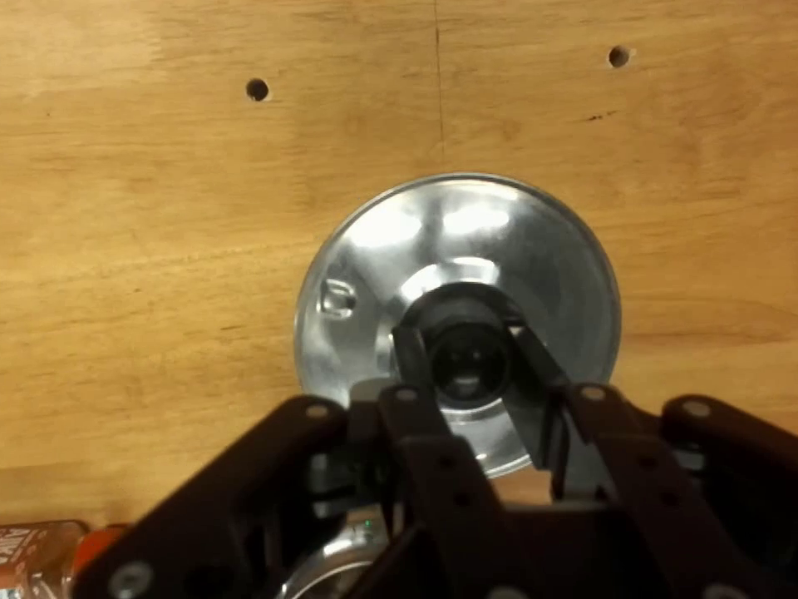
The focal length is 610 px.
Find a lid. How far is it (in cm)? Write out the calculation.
Pixel: (461, 227)
Edges: (299, 297), (611, 270)
Size in pixels = √((611 - 299)² + (297 - 270)²) = 313 px
Real size ≈ 8.9 cm
Depth = focal length · real size / size in pixels = 610 · 8.9 / 313 = 17.3 cm
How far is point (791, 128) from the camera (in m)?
0.280
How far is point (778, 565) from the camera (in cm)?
10.5
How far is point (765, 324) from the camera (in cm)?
30.8
